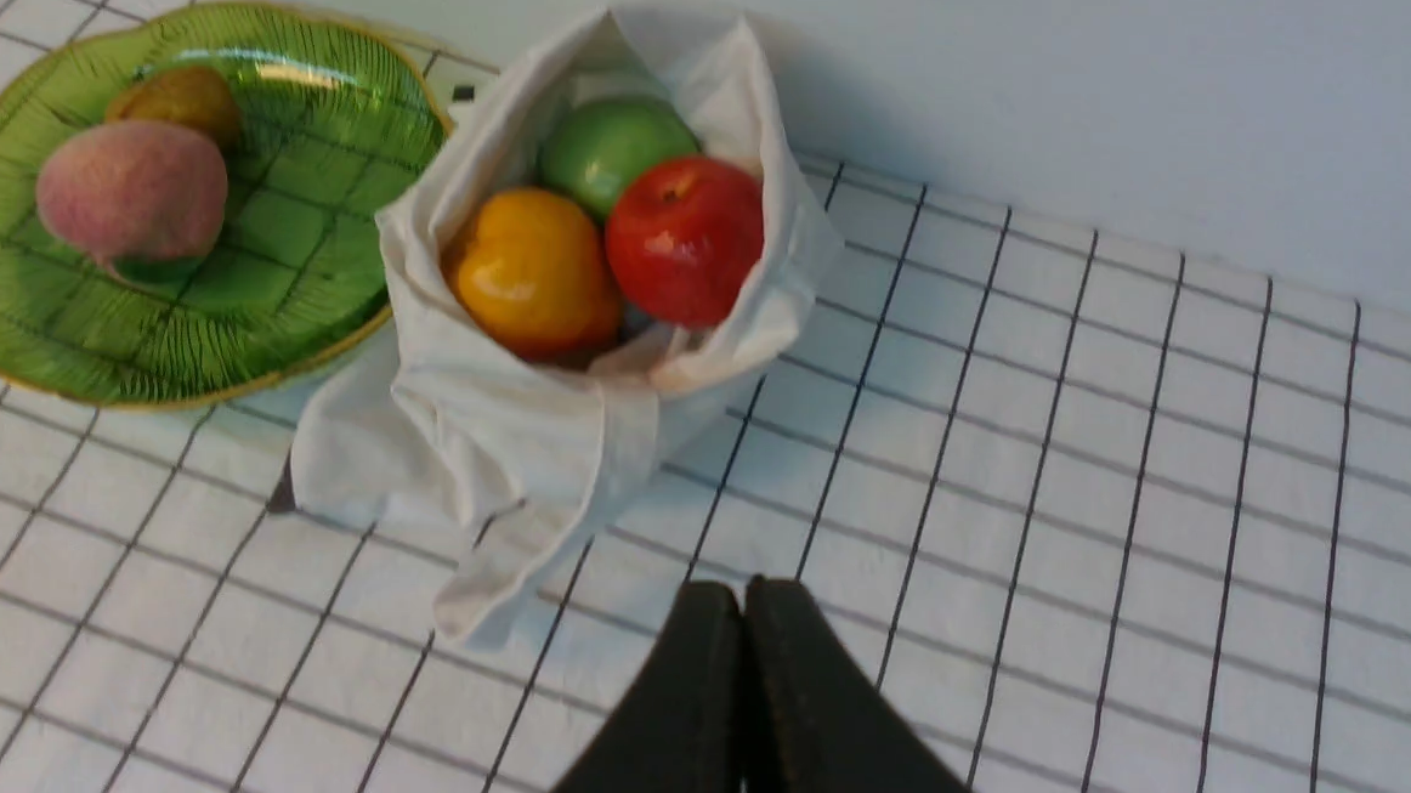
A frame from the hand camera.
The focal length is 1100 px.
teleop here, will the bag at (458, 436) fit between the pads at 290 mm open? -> yep
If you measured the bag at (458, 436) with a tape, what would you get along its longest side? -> My estimate is 277 mm.
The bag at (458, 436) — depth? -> Roughly 510 mm from the viewpoint.
